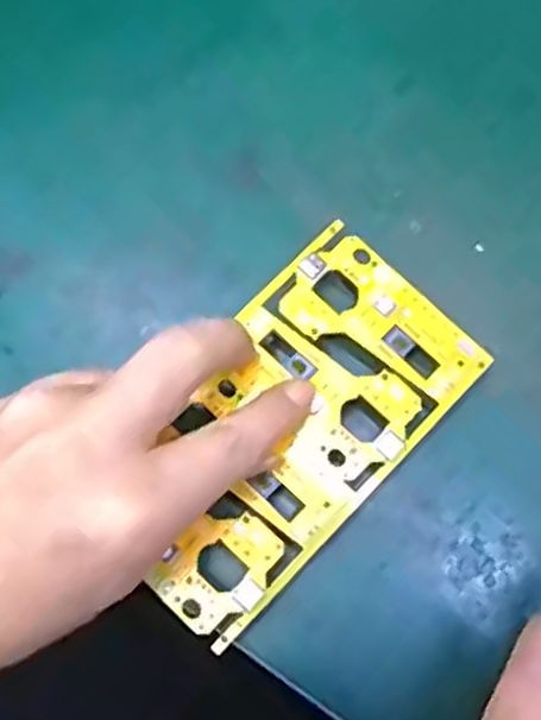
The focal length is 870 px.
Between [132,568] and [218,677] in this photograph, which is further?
[218,677]

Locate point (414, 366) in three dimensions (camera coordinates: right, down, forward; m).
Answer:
(0.053, 0.003, 0.313)

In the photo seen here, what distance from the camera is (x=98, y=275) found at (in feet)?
1.130

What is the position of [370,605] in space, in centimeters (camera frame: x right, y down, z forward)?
(3.7, 9.0, 31.3)

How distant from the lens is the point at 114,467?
241 millimetres

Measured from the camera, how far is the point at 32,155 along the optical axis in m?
0.361

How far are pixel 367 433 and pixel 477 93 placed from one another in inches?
6.15

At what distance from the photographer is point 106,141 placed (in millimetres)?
360

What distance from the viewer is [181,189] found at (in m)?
0.351

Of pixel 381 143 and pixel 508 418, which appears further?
pixel 381 143

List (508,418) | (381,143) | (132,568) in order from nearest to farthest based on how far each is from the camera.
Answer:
1. (132,568)
2. (508,418)
3. (381,143)

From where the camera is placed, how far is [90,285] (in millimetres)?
343

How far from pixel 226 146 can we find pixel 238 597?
0.177 metres

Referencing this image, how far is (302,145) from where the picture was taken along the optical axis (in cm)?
35.4

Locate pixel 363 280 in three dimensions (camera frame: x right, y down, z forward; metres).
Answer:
(0.035, -0.029, 0.320)

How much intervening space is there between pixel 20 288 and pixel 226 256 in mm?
79

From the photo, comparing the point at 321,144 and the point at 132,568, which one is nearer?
the point at 132,568

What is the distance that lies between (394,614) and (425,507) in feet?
0.132

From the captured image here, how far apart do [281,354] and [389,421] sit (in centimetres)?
4.6

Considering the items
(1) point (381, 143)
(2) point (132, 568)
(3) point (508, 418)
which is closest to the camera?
(2) point (132, 568)

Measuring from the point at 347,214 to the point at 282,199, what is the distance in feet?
0.087

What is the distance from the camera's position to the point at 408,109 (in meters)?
0.357

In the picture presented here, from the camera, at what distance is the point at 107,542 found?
237mm
